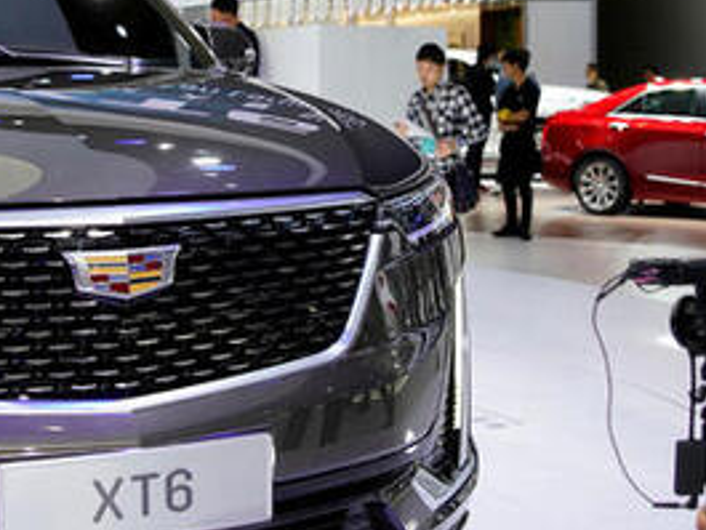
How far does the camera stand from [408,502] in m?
2.25

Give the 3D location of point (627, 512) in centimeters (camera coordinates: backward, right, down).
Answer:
(-348, 65, 58)

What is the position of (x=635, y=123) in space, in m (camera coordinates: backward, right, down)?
(-11.05, 2.15, -1.08)

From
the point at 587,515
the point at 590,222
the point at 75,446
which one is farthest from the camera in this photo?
the point at 590,222

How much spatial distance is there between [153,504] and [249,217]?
433 millimetres

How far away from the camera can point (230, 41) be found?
3433 mm

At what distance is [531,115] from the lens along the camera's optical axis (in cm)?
995

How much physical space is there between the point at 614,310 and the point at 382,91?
4344 mm

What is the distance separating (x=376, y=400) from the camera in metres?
2.18

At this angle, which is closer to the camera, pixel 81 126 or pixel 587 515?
pixel 81 126

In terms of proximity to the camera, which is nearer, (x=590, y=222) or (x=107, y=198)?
(x=107, y=198)

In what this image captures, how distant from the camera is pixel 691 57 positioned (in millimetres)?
17320

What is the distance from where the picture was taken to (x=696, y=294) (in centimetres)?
153

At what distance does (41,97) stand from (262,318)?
61 centimetres

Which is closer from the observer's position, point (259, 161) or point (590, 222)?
point (259, 161)

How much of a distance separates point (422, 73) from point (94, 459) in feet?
22.1

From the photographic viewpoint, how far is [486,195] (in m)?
13.2

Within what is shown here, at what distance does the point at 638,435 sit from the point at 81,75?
2.17m

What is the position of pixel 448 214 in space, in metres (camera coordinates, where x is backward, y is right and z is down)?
(-2.53, 0.17, -0.09)

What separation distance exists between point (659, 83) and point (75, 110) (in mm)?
9288

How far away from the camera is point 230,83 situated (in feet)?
9.31

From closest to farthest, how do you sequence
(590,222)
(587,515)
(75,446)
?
1. (75,446)
2. (587,515)
3. (590,222)

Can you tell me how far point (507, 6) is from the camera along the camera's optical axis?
17.6 meters
